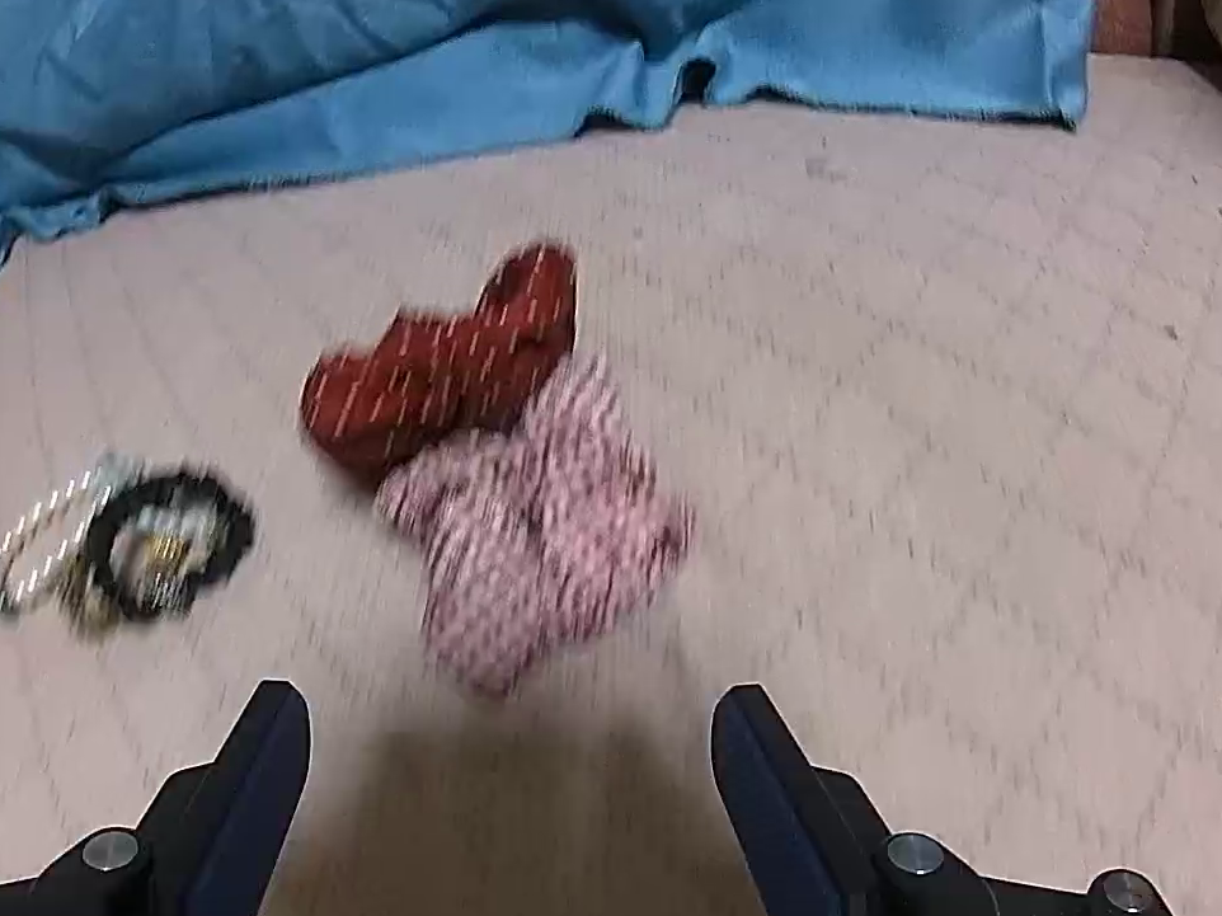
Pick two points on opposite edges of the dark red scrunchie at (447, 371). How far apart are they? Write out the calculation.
Actual size: about 7.7 cm
Edges: (310, 439), (575, 308)
Size in the image = sqrt((575 - 310)^2 + (439 - 308)^2) = 296 px
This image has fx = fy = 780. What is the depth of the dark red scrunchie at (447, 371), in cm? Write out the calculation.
Distance from the camera = focal length * actual size / size in the image = 780 * 7.7 / 296 = 20.3 cm
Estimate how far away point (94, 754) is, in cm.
20.8
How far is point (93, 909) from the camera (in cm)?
6.3
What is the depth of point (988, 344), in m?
0.218
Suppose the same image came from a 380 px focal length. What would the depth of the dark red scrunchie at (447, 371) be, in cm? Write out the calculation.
Distance from the camera = focal length * actual size / size in the image = 380 * 7.7 / 296 = 9.9 cm
